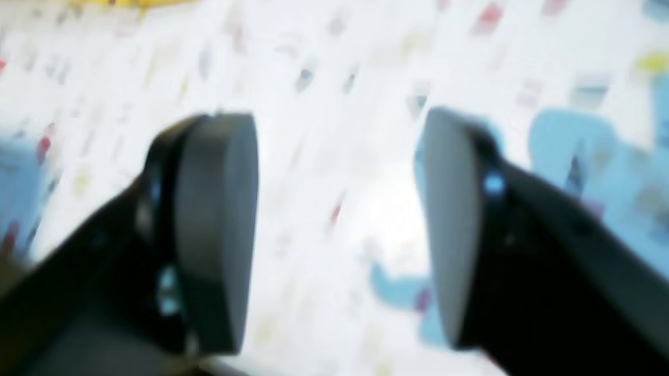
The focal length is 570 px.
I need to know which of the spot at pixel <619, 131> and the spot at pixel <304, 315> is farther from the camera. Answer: the spot at pixel <304, 315>
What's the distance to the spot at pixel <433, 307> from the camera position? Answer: 218 mm
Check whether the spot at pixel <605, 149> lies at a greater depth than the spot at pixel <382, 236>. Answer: nope
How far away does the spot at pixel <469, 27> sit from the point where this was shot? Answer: 214 mm
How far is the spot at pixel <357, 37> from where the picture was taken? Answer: 232 mm
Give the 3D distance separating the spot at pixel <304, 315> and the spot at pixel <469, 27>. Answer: 133 mm
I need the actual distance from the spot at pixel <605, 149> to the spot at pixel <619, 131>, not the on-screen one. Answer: 7 mm
